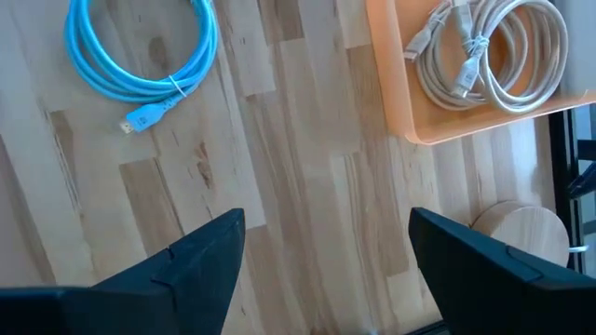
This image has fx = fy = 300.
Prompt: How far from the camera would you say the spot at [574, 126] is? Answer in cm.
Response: Approximately 41.2 cm.

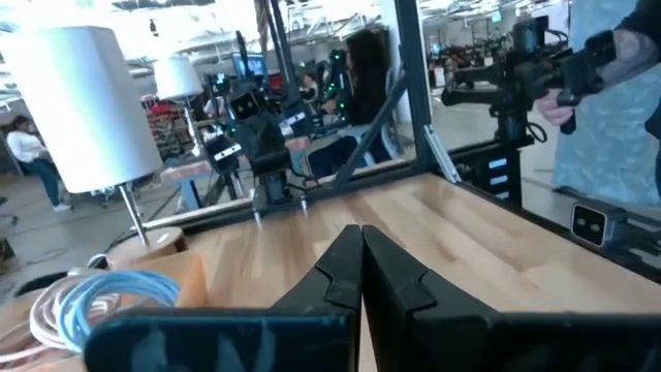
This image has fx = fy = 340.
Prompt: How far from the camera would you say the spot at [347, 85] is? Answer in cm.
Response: Approximately 226.4 cm.

